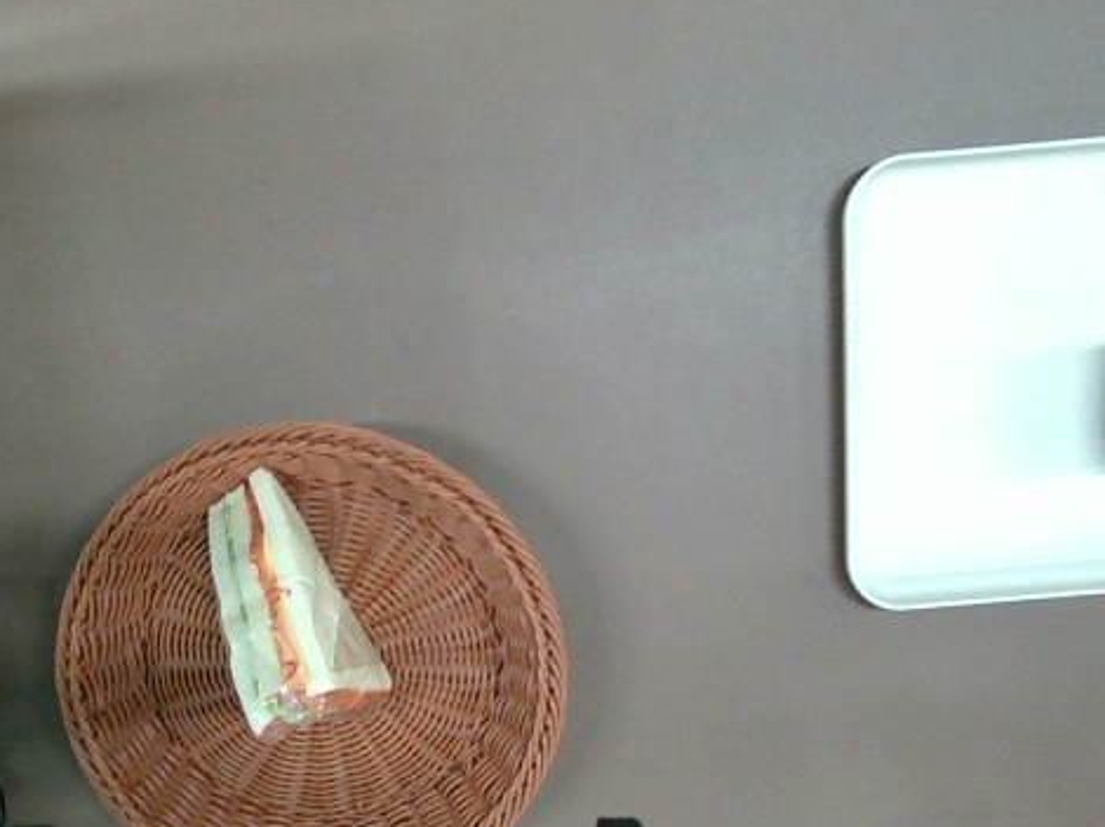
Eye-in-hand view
width (the sandwich):
66 millimeters.
the basket-the sandwich closer to camera:
The sandwich.
